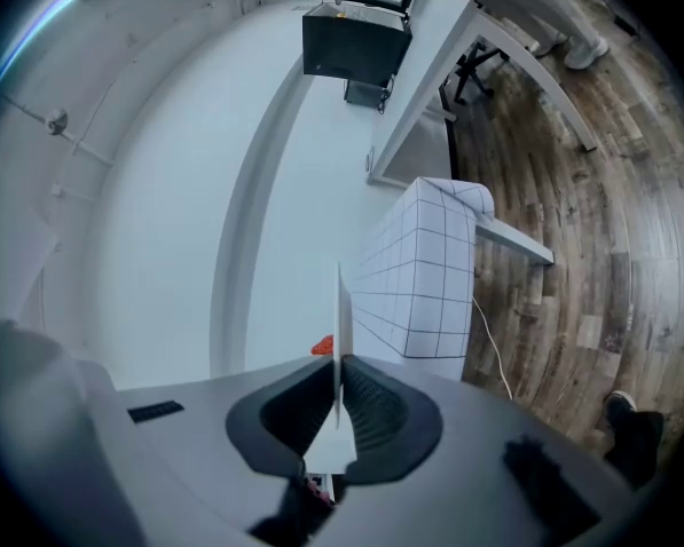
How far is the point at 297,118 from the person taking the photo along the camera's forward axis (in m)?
0.921

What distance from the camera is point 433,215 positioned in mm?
320

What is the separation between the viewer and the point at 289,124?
913 mm

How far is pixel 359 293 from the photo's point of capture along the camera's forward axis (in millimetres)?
739

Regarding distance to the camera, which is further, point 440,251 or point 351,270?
point 351,270

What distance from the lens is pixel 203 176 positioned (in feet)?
2.387

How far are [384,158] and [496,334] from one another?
3.562 feet

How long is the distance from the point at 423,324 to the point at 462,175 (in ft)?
4.491

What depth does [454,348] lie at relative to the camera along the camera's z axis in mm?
306

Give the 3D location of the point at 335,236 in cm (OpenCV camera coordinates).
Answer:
(-3.8, -20.5, 93.6)

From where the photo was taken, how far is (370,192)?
97.4 centimetres

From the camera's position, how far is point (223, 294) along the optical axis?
830 mm

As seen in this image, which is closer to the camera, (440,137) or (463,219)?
(463,219)

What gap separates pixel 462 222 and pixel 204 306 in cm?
106.3

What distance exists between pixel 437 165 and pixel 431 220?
1.145m

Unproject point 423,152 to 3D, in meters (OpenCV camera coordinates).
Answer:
(0.601, -0.890, 1.046)

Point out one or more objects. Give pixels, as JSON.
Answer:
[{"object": "plate", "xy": [339, 320]}, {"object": "strawberry", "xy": [322, 347]}]

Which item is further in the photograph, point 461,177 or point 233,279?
point 461,177
